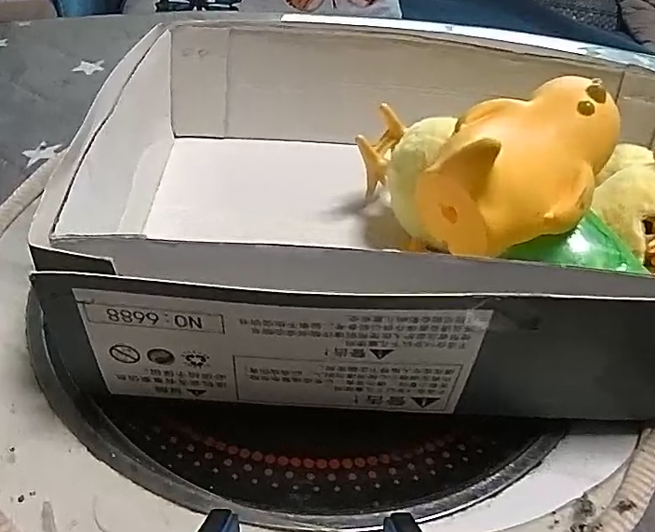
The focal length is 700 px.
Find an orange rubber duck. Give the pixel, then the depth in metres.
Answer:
(533, 152), 0.227 metres

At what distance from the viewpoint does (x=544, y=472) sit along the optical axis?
0.23 m

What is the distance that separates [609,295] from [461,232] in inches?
2.36

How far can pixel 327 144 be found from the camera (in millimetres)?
372

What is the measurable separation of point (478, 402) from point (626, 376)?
0.171 feet

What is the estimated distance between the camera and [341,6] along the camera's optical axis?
1430 millimetres

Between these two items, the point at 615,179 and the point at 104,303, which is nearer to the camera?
the point at 104,303

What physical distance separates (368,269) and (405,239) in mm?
125

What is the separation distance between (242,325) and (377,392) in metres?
0.05

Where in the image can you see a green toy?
(574, 249)

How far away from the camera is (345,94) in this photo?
35.7 centimetres

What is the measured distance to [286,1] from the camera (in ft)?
4.64

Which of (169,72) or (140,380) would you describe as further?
(169,72)

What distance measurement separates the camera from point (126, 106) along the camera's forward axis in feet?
0.90

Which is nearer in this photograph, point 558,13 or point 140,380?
point 140,380

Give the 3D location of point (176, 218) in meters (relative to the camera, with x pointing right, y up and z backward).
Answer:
(-0.069, 0.023, -0.312)

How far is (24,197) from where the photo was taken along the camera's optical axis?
324 millimetres

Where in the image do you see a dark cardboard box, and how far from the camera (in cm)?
(429,346), 20.1 cm

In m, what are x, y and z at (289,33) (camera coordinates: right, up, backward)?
(-0.018, 0.118, -0.335)

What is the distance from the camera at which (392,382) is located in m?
0.22
